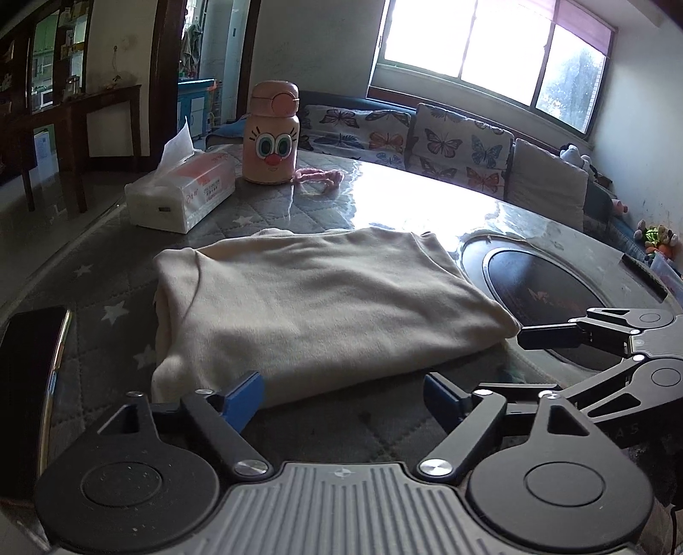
Between point (x=362, y=87) and the tissue box @ (x=179, y=194), the object deeper in the scene is point (x=362, y=87).
Along the camera's viewing axis, the cream garment @ (x=316, y=299) is 23 centimetres out.
The depth of the grey quilted table @ (x=325, y=214) is 39 centimetres.
Comparing how far point (x=575, y=417) and the pink cartoon bottle @ (x=273, y=137) are from the camera, the nearer is point (x=575, y=417).
Of point (x=313, y=131) and point (x=220, y=209), the one sitting further away is point (x=313, y=131).
